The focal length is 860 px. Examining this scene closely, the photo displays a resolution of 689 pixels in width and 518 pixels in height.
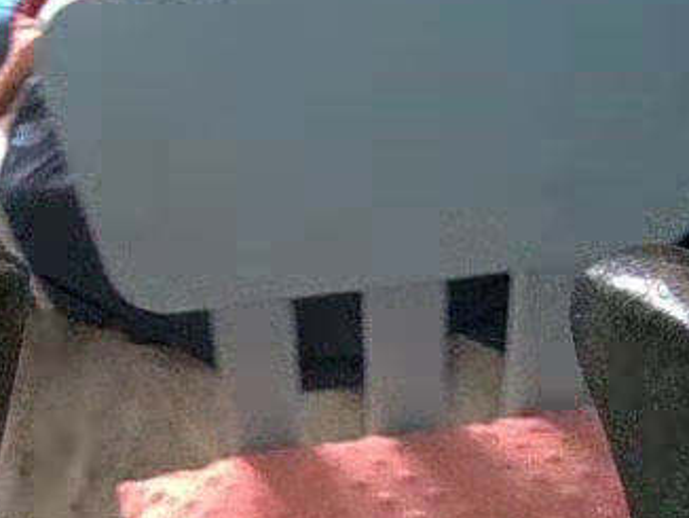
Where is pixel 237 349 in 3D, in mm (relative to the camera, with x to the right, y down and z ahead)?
(-63, 53, 496)

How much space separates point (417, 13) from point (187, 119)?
120mm

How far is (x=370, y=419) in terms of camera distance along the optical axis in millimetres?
541

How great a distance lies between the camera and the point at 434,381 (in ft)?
1.733

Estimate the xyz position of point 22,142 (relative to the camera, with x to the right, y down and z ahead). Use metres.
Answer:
(-0.374, -0.135, 0.957)

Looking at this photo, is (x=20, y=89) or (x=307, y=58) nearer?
(x=307, y=58)

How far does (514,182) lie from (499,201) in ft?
0.041

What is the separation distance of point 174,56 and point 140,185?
69mm

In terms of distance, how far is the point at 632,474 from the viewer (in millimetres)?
94

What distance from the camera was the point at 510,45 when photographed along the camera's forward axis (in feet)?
1.393

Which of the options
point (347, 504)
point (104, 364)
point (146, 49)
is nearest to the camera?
point (146, 49)

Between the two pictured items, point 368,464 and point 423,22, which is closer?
point 423,22

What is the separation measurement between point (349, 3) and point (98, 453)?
66.5cm

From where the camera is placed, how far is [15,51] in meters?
1.038

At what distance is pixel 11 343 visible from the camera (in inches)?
3.70

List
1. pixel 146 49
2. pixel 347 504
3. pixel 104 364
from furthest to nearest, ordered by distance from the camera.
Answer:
pixel 104 364 → pixel 347 504 → pixel 146 49

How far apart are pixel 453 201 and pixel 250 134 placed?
0.115 m

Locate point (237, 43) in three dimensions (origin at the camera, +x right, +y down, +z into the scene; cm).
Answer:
(-5.0, -10.1, 39.7)

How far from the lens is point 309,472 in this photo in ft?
1.632

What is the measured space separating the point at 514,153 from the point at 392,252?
8.2cm

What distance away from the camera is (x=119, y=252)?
441 mm

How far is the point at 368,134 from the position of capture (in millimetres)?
433

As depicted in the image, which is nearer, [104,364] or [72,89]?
[72,89]
